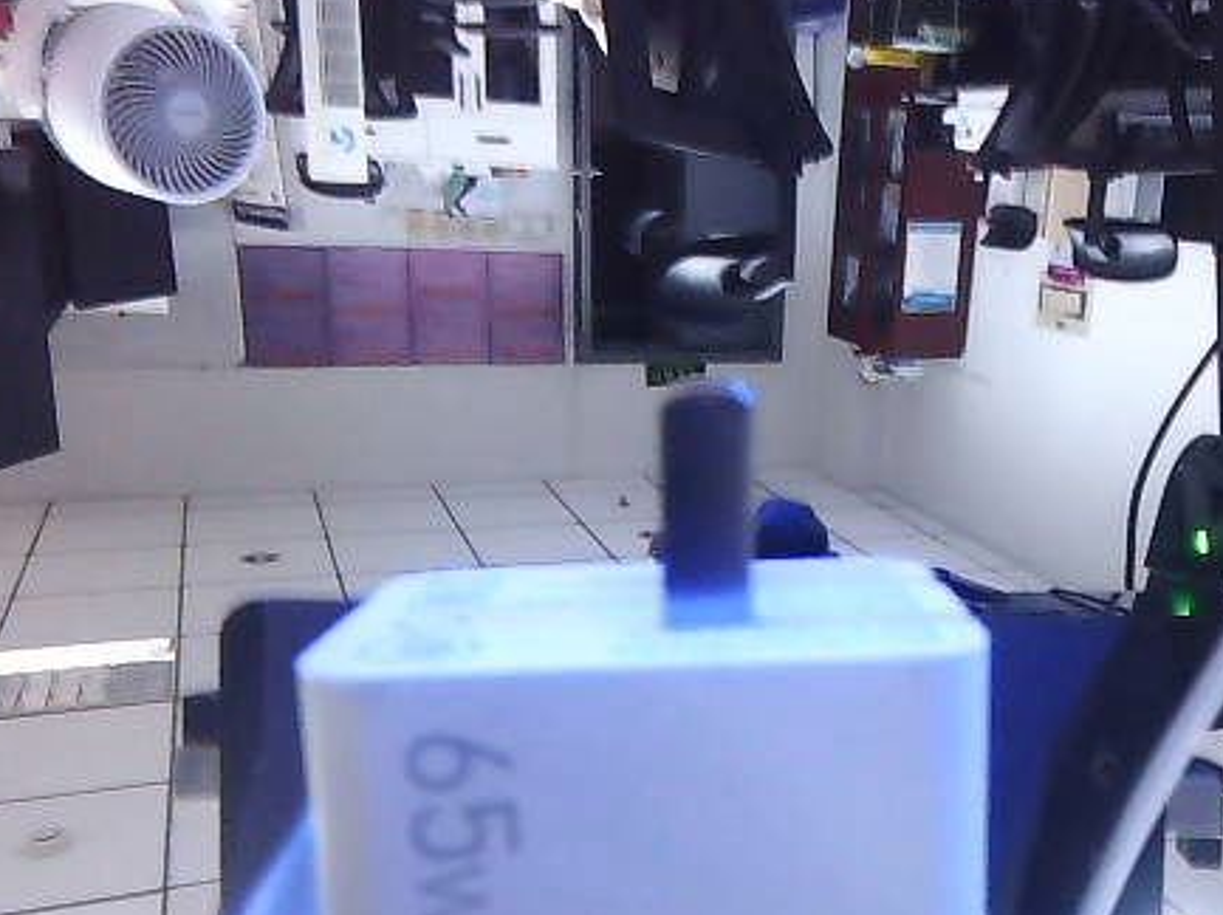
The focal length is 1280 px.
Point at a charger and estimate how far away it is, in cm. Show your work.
Position in the image: (645, 882)
Edges: (314, 816), (987, 816)
Apparent size = 987 − 314 = 673 px
Actual size ≈ 4.1 cm
Distance = focal length × actual size / apparent size = 1280 × 4.1 / 673 = 7.8 cm
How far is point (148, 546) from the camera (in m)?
5.133
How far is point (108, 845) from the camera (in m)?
3.256
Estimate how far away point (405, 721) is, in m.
0.075
